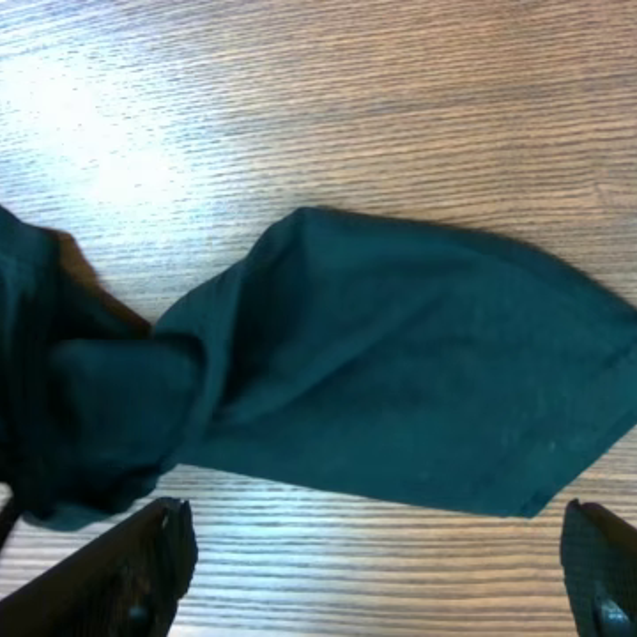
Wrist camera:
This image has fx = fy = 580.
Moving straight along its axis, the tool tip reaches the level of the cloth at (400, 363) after 16.4cm.
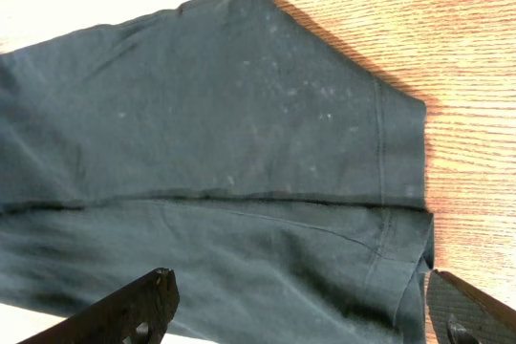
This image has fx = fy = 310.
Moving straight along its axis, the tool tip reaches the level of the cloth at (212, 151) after 12.4cm.
